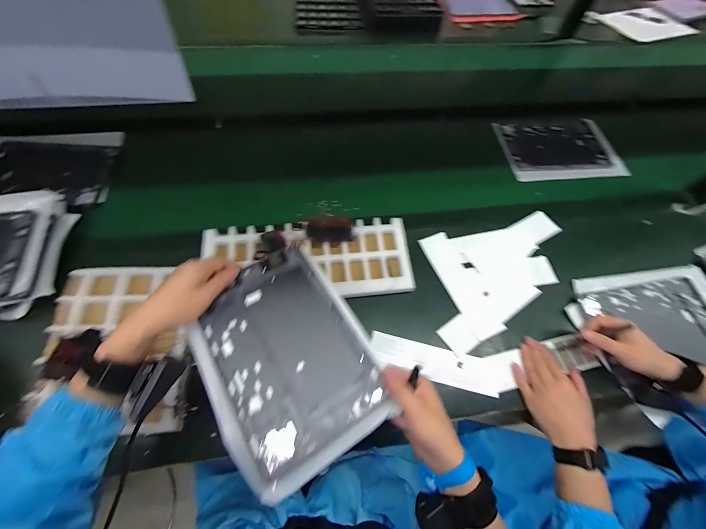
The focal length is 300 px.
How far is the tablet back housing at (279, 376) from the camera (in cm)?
38.3
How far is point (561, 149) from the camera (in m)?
0.761
